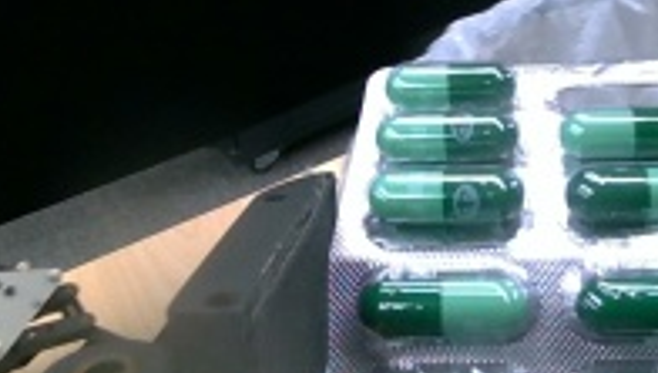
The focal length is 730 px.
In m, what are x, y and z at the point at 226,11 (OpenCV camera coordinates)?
(-0.161, -0.287, 1.251)

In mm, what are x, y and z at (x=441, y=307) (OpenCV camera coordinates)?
(12, 13, 79)

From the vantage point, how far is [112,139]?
130.5 cm

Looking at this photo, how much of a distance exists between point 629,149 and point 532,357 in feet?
0.095

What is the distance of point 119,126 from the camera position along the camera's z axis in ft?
4.254

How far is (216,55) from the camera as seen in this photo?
129.0 centimetres

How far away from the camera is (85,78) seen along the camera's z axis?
1223mm

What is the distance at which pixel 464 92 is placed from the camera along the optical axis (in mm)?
102

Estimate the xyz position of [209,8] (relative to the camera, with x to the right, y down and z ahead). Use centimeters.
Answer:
(-18.5, -28.8, 123.6)

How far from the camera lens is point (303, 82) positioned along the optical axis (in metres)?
1.396

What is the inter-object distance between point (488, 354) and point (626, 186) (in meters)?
0.025

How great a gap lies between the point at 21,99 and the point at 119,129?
0.506 ft

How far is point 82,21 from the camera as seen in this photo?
45.97 inches

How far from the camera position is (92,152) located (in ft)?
4.298

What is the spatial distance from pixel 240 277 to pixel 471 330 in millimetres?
25

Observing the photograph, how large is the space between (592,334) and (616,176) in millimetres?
19

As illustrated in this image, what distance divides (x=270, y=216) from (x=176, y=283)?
494 mm

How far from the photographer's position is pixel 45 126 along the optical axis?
124.1cm
